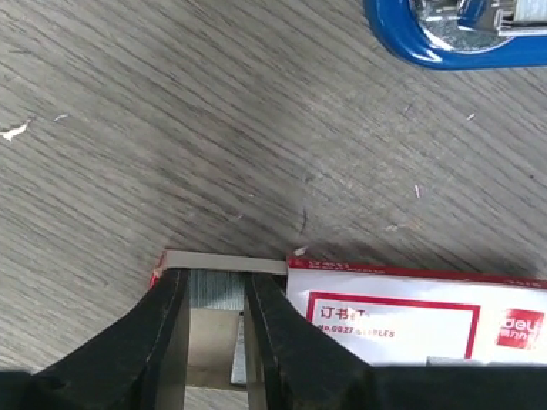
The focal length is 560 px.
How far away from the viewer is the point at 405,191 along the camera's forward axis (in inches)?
5.71

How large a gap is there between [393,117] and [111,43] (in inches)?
2.72

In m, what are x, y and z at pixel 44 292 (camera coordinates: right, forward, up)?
(-0.064, 0.151, -0.024)

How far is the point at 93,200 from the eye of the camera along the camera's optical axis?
0.465 ft

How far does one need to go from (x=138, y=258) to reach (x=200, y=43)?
0.06 meters

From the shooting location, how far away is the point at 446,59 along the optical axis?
12.5cm

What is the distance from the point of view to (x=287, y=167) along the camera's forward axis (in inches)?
5.55

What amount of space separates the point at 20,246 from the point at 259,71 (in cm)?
7.9

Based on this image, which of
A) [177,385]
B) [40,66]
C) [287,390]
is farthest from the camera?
[40,66]

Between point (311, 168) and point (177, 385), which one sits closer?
point (177, 385)

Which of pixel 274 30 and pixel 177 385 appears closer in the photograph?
pixel 177 385

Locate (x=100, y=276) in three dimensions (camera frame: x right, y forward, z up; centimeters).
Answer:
(-4.7, 15.0, -2.0)

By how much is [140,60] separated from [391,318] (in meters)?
0.09

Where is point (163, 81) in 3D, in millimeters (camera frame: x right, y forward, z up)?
(-26, 132, 29)

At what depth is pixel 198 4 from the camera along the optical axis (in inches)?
4.97

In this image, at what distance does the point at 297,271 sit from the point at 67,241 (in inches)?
2.42

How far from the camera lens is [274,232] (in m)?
0.15

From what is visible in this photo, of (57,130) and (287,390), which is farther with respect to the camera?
(57,130)

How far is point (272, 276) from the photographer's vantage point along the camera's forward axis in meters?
0.14

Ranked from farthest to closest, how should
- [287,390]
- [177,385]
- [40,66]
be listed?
[40,66], [177,385], [287,390]

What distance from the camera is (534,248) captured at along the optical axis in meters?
0.15

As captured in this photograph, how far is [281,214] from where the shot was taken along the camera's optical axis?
145 mm

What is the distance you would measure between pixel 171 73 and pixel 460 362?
0.336ft
